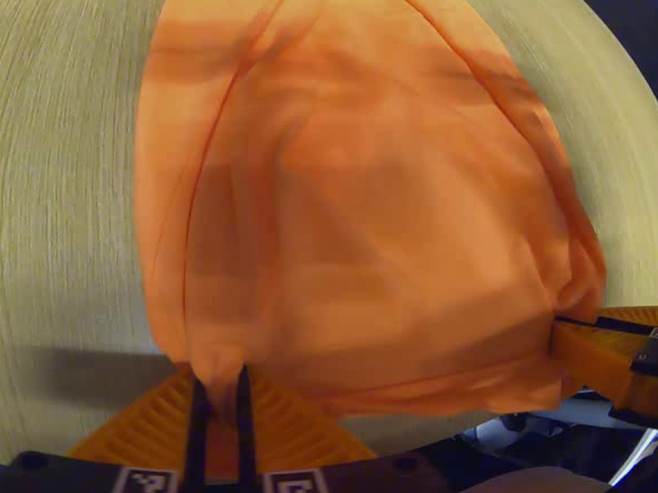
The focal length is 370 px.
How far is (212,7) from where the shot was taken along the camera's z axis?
0.152 metres

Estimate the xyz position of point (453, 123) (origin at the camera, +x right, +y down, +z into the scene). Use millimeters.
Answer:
(76, -77, 191)

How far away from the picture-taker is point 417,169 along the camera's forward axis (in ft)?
0.567

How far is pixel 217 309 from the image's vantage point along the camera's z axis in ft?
0.430

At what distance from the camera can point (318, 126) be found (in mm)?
159

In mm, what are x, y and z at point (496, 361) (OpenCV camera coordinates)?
(95, 69, 172)

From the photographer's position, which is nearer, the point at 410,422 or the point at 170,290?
the point at 170,290

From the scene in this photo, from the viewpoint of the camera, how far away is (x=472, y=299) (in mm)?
172

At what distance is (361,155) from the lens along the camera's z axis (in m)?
0.164

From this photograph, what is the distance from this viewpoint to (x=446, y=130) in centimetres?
18.8

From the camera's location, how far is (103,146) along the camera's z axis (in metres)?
0.130

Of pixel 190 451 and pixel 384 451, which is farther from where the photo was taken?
pixel 384 451

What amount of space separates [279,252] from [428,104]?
130 millimetres

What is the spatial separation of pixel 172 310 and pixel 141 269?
0.023 m

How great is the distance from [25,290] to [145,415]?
0.087 m

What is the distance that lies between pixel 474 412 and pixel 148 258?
192 millimetres

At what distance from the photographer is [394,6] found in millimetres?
200

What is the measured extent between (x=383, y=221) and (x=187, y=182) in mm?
87

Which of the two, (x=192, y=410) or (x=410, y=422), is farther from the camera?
(x=410, y=422)

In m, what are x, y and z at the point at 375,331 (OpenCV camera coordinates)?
(0.021, 0.040, 0.150)

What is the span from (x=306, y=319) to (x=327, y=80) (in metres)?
0.129

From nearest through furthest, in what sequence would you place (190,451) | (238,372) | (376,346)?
(190,451) < (238,372) < (376,346)

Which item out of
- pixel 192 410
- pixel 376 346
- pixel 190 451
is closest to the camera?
pixel 190 451
